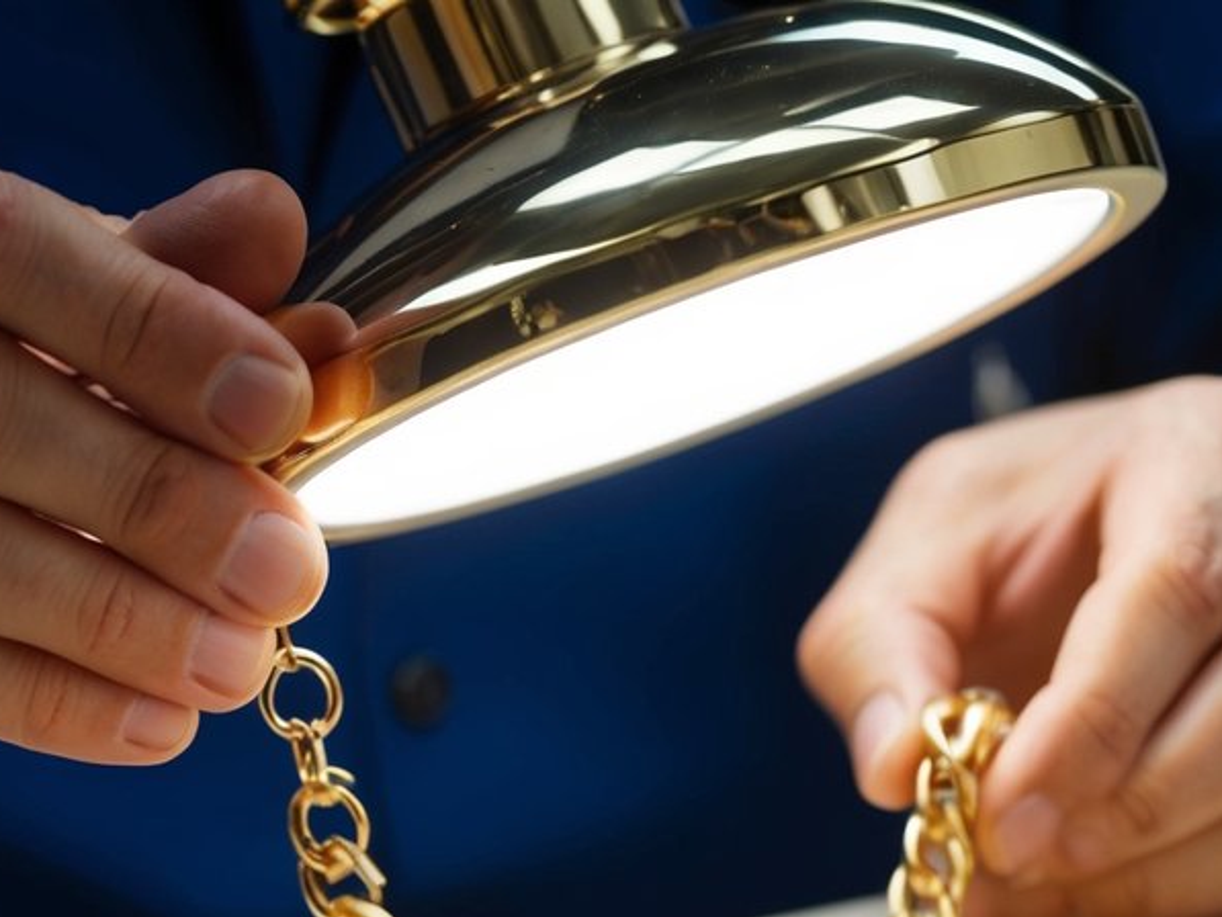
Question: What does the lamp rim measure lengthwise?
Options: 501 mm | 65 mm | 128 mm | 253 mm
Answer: 128 mm

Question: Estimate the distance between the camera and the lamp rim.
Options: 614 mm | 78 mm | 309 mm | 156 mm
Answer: 614 mm

